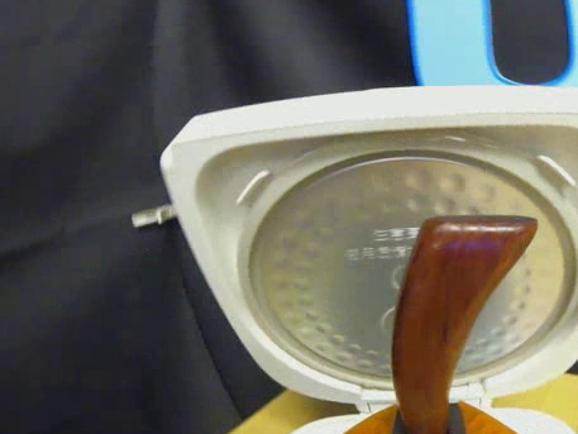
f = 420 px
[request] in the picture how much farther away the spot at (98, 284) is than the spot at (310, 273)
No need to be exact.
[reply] Approximately 575 millimetres.
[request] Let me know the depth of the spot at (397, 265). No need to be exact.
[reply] 182 millimetres or so.
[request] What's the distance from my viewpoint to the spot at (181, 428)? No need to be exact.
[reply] I'd say 930 millimetres.
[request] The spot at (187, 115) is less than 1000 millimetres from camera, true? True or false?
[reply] True
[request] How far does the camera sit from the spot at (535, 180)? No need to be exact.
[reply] That's 141 millimetres.
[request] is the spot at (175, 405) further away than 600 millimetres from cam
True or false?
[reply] True
